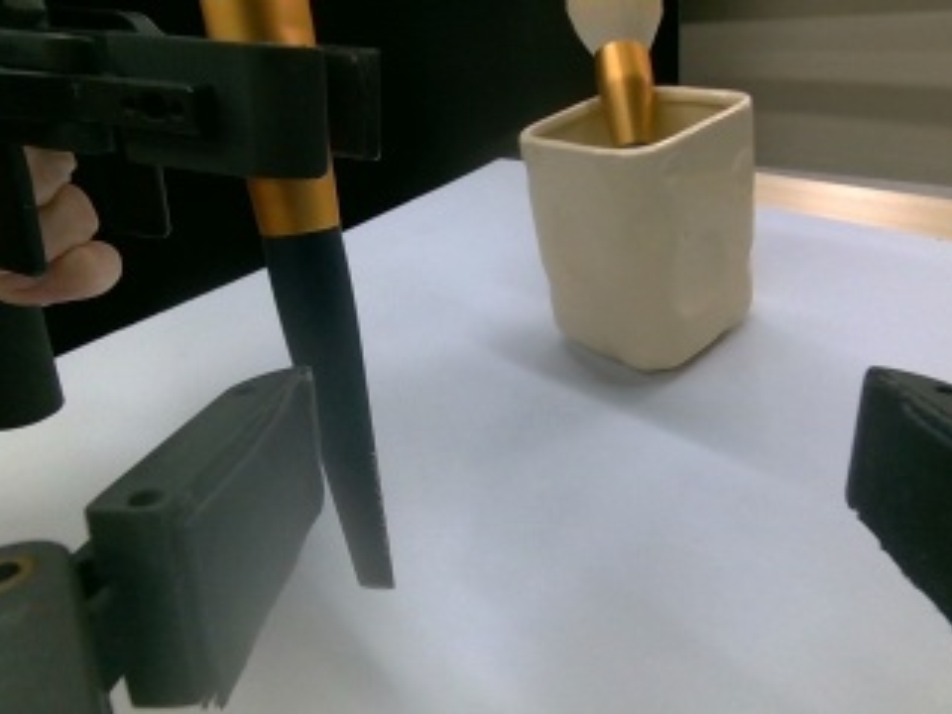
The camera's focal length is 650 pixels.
A card covers exactly one half of the image, left or right. Which half must it be if the gold ferrule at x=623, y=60 is hidden?
1. left
2. right
Answer: 2. right
If the items were numbered upward starting from the bottom of the picture, which of the cream square cup or the gold ferrule gets the larger number?
1. the cream square cup
2. the gold ferrule
Answer: 2. the gold ferrule
Which thirds line would the cream square cup have to cross the centre of the frame to reach: left or right?
1. left
2. right
Answer: 1. left
